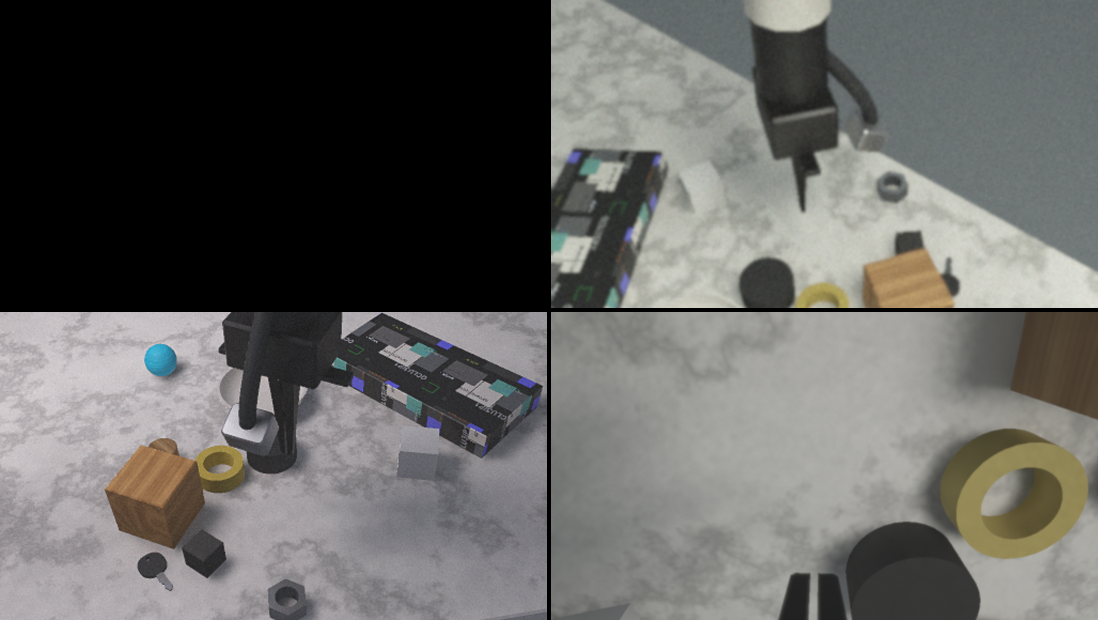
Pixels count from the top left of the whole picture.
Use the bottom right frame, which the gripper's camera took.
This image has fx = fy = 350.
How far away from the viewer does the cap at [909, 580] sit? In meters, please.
0.141

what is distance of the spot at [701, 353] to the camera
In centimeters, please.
13.2

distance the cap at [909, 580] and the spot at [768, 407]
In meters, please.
0.089

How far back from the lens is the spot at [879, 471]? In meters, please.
0.152

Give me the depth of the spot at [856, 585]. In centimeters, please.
14.5

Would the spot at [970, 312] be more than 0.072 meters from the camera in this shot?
Yes

